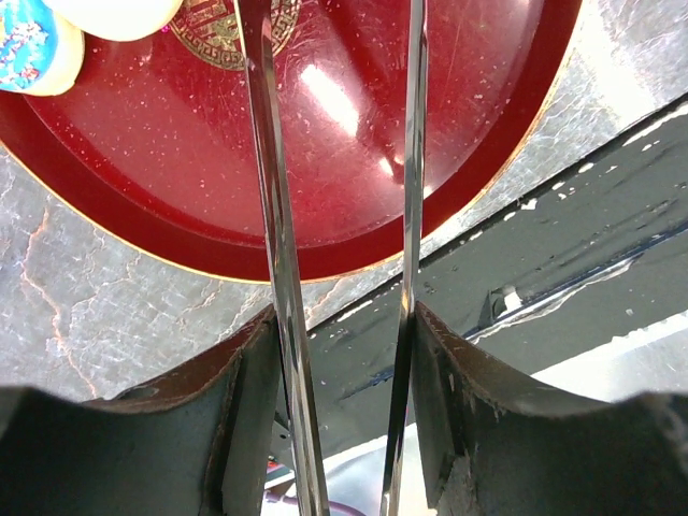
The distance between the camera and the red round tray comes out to 23.9 centimetres.
